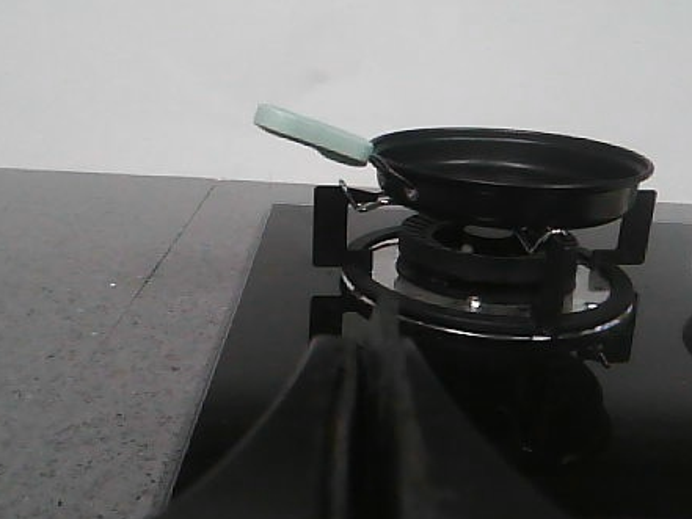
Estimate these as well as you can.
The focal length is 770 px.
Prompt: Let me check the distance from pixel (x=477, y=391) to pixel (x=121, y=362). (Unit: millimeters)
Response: approx. 169 millimeters

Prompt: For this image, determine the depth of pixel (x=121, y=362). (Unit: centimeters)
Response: approx. 38 centimeters

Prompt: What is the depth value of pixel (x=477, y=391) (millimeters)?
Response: approx. 359 millimeters

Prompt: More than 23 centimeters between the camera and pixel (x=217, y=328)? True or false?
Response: true

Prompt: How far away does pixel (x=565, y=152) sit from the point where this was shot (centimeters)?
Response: approx. 50 centimeters

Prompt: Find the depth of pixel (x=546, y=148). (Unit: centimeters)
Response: approx. 51 centimeters

